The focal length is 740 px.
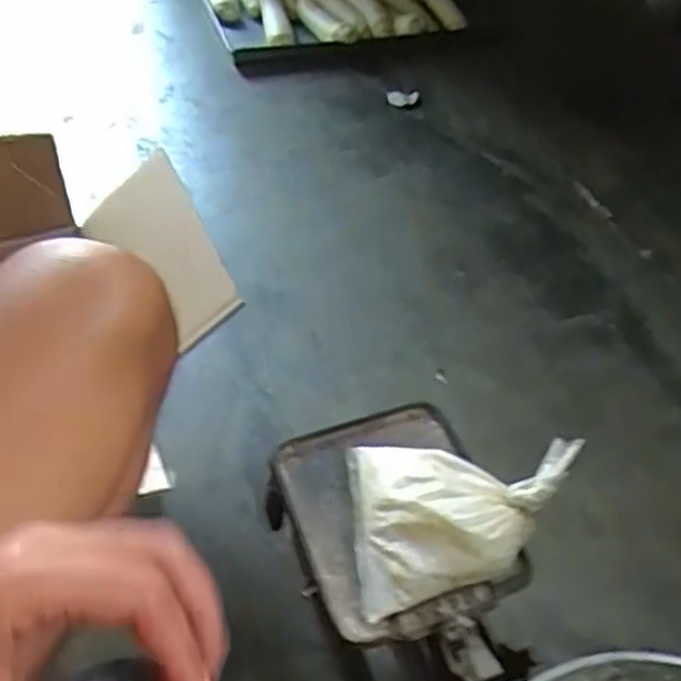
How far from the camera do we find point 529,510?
536mm

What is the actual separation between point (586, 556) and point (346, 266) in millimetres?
478

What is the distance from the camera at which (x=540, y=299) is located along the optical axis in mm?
1018

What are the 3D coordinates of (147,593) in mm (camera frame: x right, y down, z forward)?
(-65, 85, 250)

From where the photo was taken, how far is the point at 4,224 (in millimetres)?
810

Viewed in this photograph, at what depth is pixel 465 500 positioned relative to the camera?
536mm

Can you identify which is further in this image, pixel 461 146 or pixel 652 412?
pixel 461 146

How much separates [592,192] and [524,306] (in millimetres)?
335

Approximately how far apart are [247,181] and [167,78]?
0.977ft

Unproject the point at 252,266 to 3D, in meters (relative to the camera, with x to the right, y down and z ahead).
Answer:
(-0.119, -0.101, 0.999)

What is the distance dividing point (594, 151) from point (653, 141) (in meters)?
0.14

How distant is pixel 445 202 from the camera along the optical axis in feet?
3.70

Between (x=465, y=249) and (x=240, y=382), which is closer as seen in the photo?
(x=240, y=382)

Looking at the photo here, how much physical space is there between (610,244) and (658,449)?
0.36 meters

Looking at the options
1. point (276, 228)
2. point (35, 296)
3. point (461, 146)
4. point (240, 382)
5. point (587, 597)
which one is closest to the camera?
point (35, 296)

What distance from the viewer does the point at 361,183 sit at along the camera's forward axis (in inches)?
44.67

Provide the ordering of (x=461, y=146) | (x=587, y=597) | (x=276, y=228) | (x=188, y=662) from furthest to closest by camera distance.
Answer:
(x=461, y=146) > (x=276, y=228) > (x=587, y=597) > (x=188, y=662)

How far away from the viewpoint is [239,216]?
1.07m

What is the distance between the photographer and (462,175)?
1140 millimetres

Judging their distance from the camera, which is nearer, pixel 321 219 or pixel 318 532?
pixel 318 532

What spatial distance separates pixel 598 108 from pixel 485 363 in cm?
65.6

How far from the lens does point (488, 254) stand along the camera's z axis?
40.43 inches

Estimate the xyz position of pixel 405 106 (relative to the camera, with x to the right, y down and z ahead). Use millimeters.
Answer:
(117, -419, 1321)
